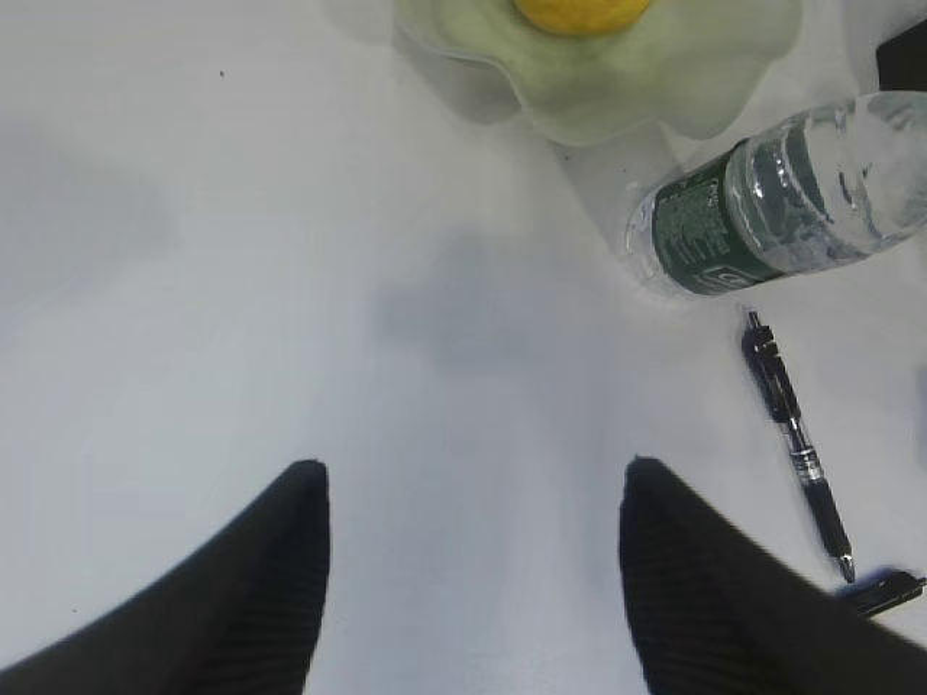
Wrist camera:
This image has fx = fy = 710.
Only counting the approach direction, the pen located at (761, 351) is forward of the fingertip plane by 23.7 cm.
Along where the gripper points, the separation between its tips and the bottle is 15.2 cm.
Centering the tool tip on the bottle calls for a sideways translation of 12.2 cm right.
Aligning the TCP with the pen located at (761, 351) requires a shift to the right.
For the jaws to point directly at the bottle, the camera frame direction is up.
